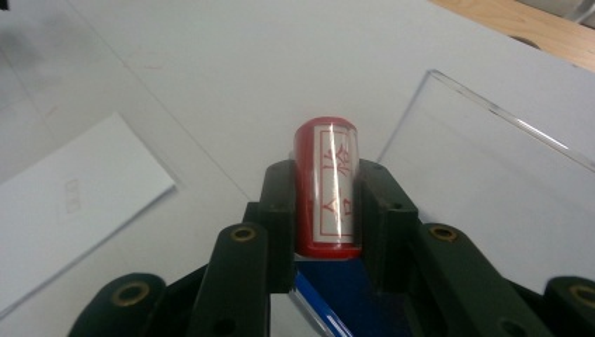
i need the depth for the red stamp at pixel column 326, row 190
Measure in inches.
3.6
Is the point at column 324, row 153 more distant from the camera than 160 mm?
Nope
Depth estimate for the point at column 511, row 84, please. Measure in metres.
0.269
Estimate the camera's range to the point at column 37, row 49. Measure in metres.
0.342
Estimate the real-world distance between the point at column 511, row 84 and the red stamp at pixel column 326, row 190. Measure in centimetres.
26.6
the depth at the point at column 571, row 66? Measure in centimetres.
27.6
